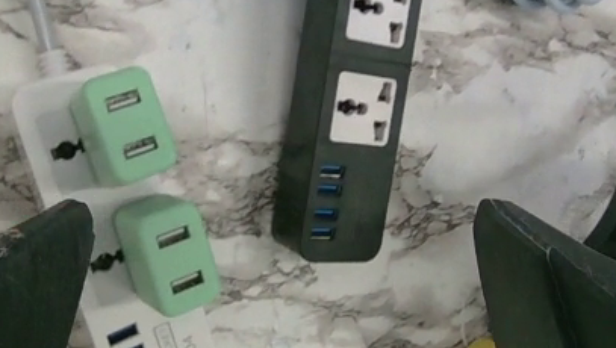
(1) Along the viewing direction, how far away is the black power strip at pixel (347, 103)? (Unit: centimetres) Use a full sentence.
Solution: Seen from the camera, the black power strip at pixel (347, 103) lies at a depth of 32.2 cm.
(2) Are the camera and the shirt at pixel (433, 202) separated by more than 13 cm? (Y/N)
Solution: I can't find the shirt in this picture.
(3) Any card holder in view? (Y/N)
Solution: N
